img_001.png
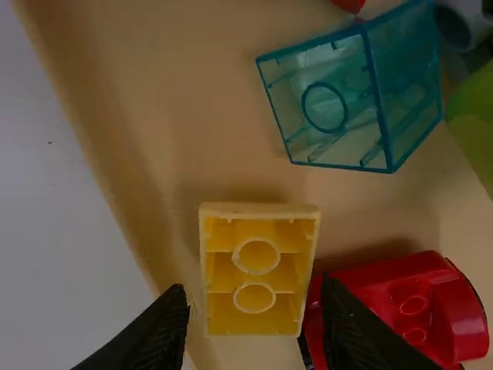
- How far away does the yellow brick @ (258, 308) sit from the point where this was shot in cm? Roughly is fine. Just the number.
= 9
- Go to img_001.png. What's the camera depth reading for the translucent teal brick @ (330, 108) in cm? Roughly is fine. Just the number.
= 7
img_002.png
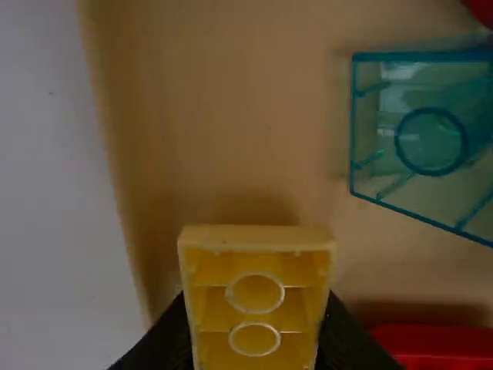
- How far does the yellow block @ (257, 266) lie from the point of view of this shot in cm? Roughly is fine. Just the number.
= 7
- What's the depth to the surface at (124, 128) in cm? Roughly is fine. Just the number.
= 7
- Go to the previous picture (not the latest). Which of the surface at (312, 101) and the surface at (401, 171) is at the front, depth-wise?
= surface at (312, 101)
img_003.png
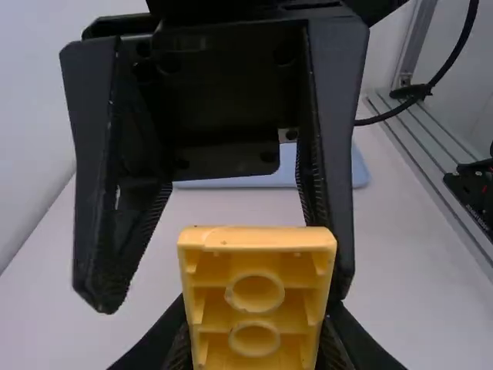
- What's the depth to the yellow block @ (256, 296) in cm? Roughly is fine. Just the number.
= 7
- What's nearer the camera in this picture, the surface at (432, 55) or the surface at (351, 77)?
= surface at (351, 77)
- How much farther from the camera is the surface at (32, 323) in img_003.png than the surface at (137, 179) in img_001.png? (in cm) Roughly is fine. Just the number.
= 26
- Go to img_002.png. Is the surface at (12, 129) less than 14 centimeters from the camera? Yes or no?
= Yes.
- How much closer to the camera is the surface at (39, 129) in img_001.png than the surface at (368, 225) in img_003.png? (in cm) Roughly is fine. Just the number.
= 39
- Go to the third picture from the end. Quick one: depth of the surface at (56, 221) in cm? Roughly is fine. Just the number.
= 11
